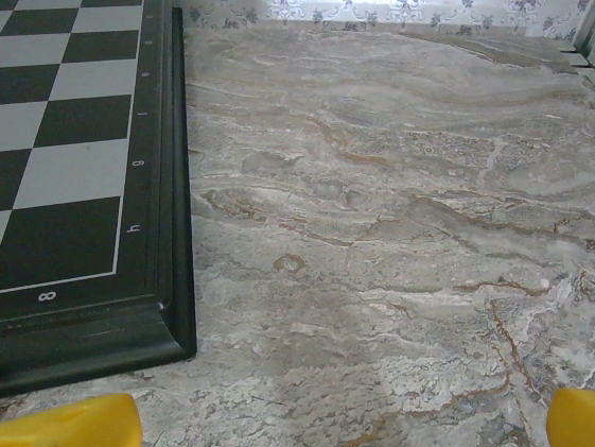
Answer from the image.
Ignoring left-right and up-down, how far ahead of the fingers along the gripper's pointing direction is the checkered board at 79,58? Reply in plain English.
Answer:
19.3 centimeters.
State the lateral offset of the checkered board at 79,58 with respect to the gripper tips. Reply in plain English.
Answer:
15.1 centimeters to the left, more or less.
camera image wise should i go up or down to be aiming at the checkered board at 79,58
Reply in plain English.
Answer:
Camera frame says up.
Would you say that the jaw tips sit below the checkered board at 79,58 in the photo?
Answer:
Yes.
